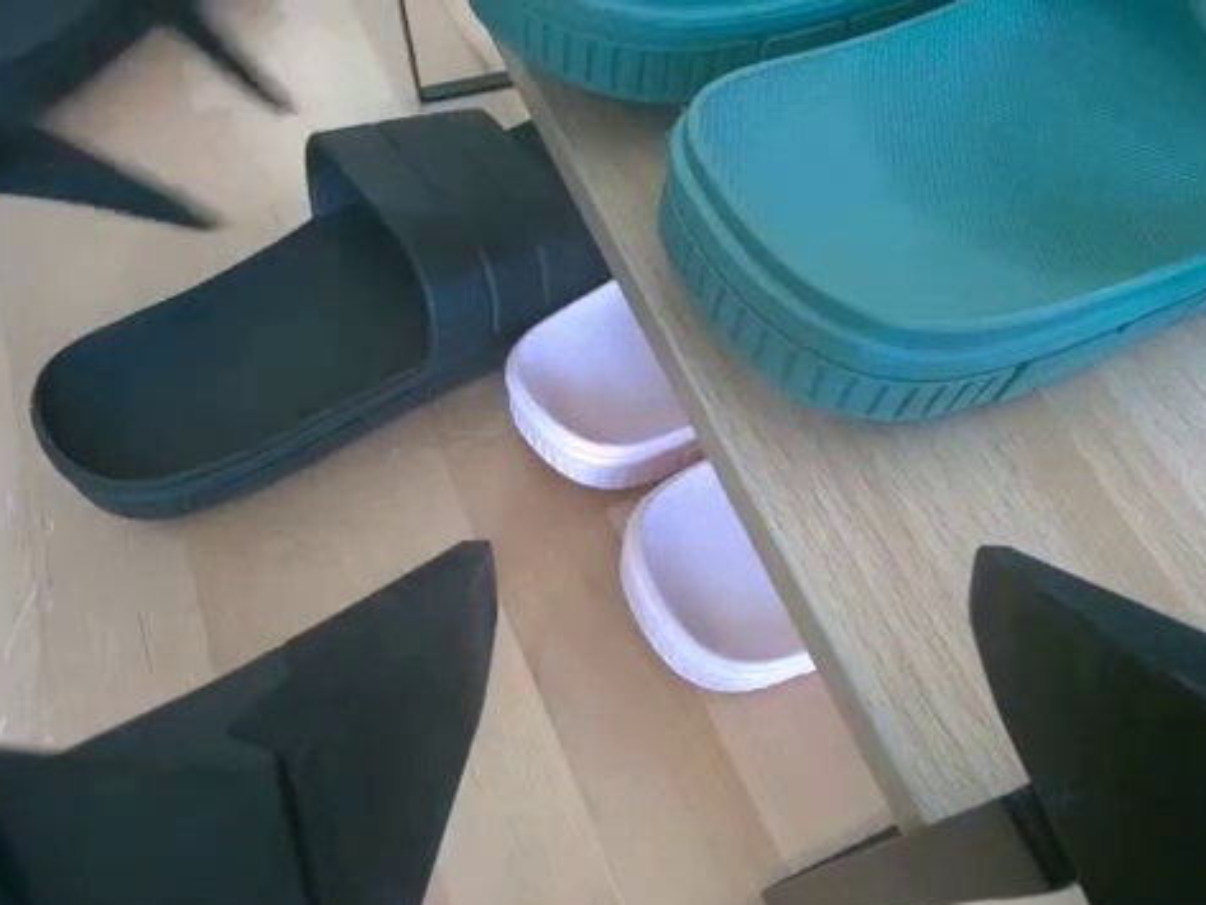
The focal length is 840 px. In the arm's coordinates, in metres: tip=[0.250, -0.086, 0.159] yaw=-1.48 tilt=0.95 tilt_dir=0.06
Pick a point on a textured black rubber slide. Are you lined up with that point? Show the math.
Textured black rubber slide: at (210, 393)
Spot straight below the gripper: (670, 840)
Error right in the image ≈ -0.173 m
Error up in the image ≈ 0.148 m
Image right, in the arm's axes = (cos(yaw), sin(yaw)) = (cos(-1.48), sin(-1.48)) = (0.091, -0.996)
Image up, in the arm's axes = (-sin(yaw), cos(yaw)) = (0.996, 0.091)
Move = error right × image right + error up × image up = -0.173 × (0.091, -0.996) + 0.148 × (0.996, 0.091) = (0.132, 0.186) m
Target = tip + move = (0.250, -0.086) + (0.132, 0.186) = (0.382, 0.100) m
Distance to move = √(0.132² + 0.186²) = 0.228 m
Lined up (within 0.02 m)? 0.228 ≥ 0.02, so no
